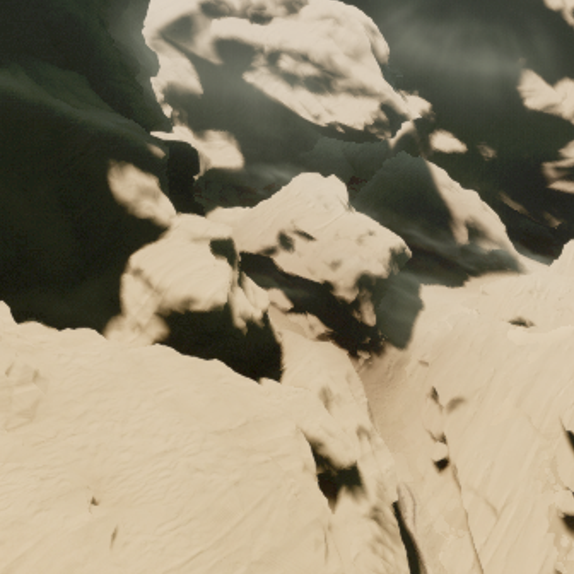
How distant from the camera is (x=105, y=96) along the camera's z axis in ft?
141

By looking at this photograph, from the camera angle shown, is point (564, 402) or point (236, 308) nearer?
point (236, 308)

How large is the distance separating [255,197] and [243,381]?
147ft

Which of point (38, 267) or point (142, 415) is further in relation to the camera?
point (38, 267)

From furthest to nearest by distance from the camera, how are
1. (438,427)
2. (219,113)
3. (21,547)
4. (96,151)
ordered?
1. (219,113)
2. (438,427)
3. (96,151)
4. (21,547)

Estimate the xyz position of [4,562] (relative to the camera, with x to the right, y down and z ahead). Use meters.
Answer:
(-7.12, 6.83, 16.50)

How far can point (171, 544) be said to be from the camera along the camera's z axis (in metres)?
18.6

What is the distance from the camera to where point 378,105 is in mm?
64119

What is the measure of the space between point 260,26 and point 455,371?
54137 mm

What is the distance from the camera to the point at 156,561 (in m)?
18.0

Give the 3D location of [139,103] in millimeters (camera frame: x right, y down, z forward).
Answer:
(-12350, -15648, 45641)

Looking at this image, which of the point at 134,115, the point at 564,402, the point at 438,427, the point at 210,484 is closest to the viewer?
the point at 210,484

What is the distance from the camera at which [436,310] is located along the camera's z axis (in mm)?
55907

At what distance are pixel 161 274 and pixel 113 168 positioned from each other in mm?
7920

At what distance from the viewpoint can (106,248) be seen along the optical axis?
1340 inches

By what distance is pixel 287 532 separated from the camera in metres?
20.9

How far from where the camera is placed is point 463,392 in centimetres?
4104

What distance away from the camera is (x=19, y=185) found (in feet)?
103

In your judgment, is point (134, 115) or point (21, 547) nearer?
point (21, 547)

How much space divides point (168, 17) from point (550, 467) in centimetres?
6771

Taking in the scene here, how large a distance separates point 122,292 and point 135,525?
616 inches

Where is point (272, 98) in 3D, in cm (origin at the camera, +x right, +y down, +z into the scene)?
(-184, -2451, 6807)

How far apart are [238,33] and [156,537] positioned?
6644cm
